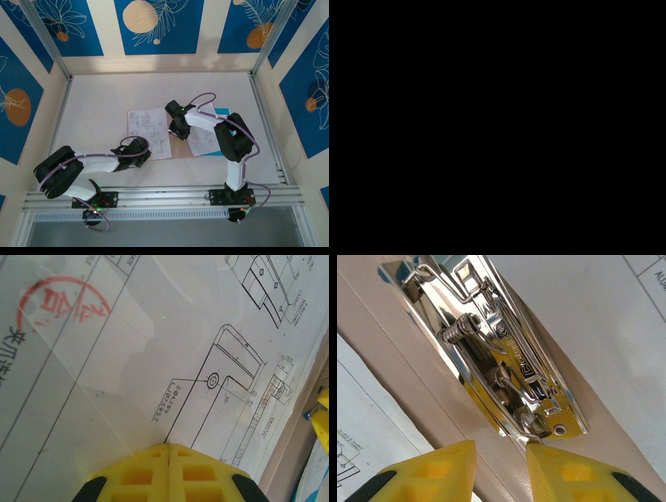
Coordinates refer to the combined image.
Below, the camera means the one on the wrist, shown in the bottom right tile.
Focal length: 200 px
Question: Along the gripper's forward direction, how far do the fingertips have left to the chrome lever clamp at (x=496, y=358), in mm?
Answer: 9

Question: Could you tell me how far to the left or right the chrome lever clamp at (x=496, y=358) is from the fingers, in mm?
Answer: 3 left

